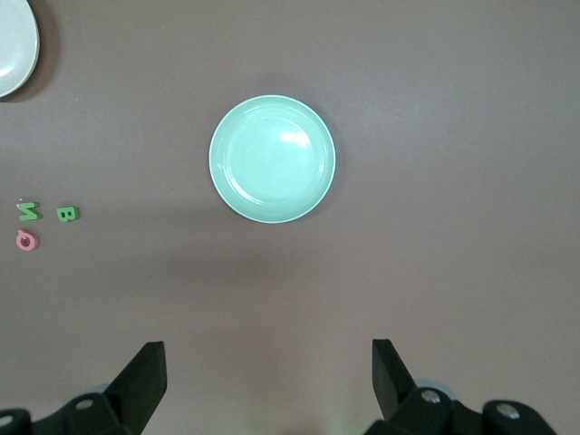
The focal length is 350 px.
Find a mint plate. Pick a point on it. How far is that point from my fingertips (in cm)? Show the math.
Where the fingertips would meet: pixel (268, 346), depth ≈ 16.4 cm
Mint plate: pixel (272, 159), depth ≈ 56.9 cm
Ahead = object depth - fingertip depth = 56.9 - 16.4 = 40.5 cm
Right of the fingertips ≈ -2.1 cm
Down from the fingertips ≈ -15.5 cm
Straight-line distance = √(ahead² + right² + down²) = √(40.5² + (-2.1)² + (-15.5)²) = 43.4 cm
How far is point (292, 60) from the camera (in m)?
0.544
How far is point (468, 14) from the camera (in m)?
0.523
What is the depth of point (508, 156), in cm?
55.6
